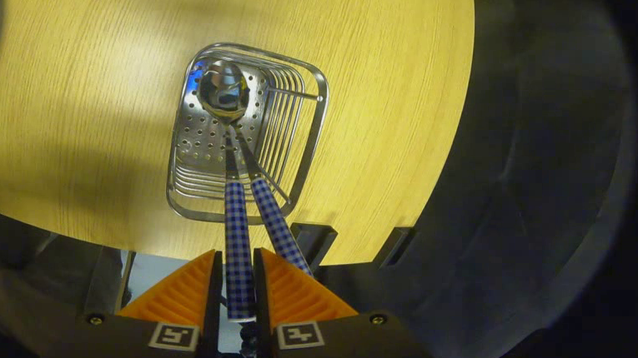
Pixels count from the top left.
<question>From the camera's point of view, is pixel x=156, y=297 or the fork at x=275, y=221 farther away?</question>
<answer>fork at x=275, y=221</answer>
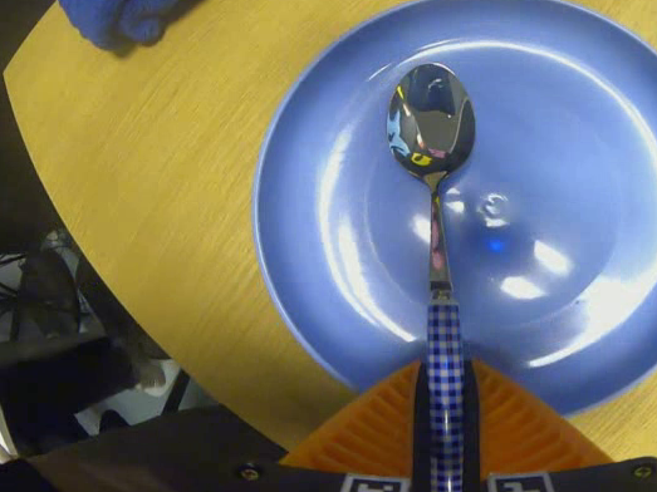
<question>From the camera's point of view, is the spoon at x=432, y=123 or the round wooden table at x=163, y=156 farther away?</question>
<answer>round wooden table</answer>
